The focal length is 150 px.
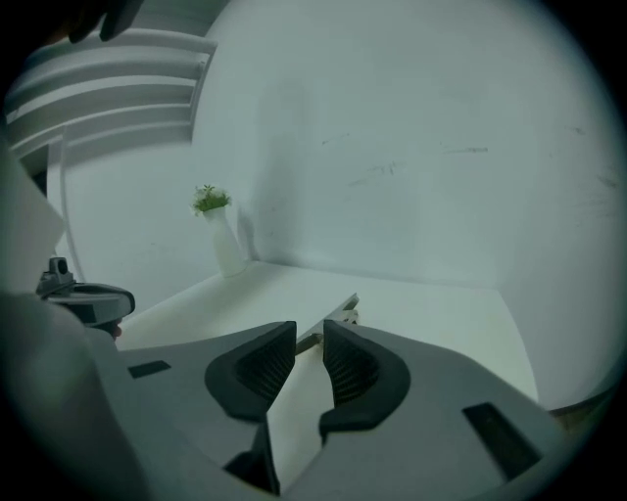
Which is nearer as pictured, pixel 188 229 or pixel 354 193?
pixel 354 193

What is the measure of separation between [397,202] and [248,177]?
0.478 meters

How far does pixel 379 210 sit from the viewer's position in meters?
0.268

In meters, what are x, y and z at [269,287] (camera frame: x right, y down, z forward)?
(-0.117, 0.102, 0.375)

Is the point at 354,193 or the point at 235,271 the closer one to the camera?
the point at 354,193

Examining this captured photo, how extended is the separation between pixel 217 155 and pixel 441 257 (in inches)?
35.60

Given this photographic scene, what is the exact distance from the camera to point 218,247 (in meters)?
0.443

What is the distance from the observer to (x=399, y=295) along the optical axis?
248mm

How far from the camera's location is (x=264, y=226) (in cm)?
50.4

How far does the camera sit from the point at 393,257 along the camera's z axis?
0.921 feet

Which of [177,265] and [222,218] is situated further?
[177,265]

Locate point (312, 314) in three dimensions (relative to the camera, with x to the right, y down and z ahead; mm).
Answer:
(-4, 121, 258)

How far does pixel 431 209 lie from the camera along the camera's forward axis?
21.2 cm

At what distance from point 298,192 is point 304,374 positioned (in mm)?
375

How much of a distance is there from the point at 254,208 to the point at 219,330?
407 mm

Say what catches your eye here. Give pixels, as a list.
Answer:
- clip (337, 316)

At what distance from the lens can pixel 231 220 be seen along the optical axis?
0.644m

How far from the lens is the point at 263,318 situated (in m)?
0.265
